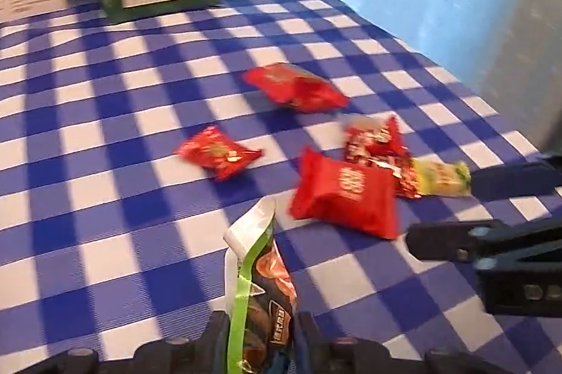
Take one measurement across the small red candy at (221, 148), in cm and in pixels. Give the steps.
Real size ≈ 2.4 cm
Endpoints: (210, 169), (228, 136)
Size in the image = √((228 - 210)² + (169 - 136)²) = 38 px
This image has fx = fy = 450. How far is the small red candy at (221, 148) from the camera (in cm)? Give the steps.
Distance from the camera = focal length · real size / size in the image = 450 · 2.4 / 38 = 28.4 cm
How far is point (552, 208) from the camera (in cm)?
28.9
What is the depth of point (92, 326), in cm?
19.9
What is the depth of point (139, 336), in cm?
19.9
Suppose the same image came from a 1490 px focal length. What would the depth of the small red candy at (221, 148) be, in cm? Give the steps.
Distance from the camera = focal length · real size / size in the image = 1490 · 2.4 / 38 = 94.1 cm
